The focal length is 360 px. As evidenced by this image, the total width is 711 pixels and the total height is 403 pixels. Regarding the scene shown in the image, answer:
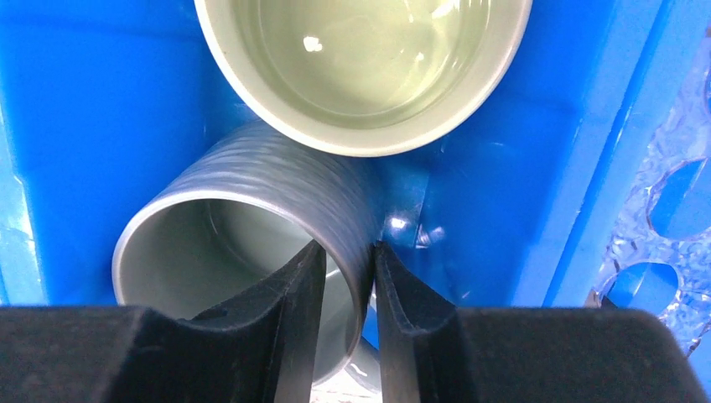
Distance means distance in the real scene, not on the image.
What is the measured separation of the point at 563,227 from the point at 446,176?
3.21 inches

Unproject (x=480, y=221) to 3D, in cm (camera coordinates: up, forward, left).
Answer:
(-0.8, 13.1, -4.3)

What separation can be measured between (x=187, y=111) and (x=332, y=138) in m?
0.09

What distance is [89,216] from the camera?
0.11m

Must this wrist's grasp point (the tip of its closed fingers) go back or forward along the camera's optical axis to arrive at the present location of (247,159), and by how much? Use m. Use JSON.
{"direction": "back", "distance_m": 0.029}

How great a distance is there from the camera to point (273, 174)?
117mm

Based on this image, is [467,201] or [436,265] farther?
[436,265]

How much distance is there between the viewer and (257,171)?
0.378ft

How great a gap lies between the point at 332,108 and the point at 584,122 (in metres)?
0.12

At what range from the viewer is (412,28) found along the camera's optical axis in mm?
172

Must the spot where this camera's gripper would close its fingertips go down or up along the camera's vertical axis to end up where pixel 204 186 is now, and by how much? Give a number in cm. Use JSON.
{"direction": "up", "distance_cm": 2.3}

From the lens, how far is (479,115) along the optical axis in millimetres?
143

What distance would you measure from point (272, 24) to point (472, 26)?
9.0cm

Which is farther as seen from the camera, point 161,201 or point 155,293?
point 155,293

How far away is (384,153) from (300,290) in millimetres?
48

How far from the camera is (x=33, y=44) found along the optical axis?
86 mm

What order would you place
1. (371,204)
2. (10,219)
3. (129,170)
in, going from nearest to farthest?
(10,219) → (129,170) → (371,204)

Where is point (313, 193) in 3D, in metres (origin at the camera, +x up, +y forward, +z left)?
(0.002, 0.121, 0.016)

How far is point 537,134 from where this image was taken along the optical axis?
0.333 feet

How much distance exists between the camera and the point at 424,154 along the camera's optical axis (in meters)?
0.20

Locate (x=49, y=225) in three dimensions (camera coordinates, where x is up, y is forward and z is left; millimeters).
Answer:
(-7, 98, 85)

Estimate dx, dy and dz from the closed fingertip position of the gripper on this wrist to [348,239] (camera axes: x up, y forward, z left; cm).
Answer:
(0.5, -2.6, -0.1)

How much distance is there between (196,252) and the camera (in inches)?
6.83

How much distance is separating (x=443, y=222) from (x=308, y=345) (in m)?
0.09

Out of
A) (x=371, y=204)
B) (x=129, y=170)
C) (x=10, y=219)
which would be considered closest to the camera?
(x=10, y=219)

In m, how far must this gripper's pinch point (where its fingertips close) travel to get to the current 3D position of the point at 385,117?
0.07

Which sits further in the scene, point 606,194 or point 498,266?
point 498,266
